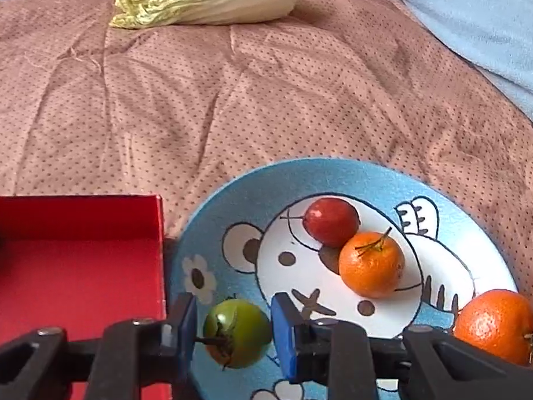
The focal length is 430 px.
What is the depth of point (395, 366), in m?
0.091
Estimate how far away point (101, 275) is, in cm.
23.0
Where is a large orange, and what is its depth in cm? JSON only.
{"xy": [497, 326], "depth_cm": 13.8}
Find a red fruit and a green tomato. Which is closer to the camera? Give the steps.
Red fruit: pixel (332, 221), depth ~ 24.8 cm
Green tomato: pixel (239, 331), depth ~ 13.9 cm
Comparison: 13.9 < 24.8
Closer to the camera: green tomato
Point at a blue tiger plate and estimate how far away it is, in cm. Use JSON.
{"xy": [460, 218], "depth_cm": 25.5}
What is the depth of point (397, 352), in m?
0.092
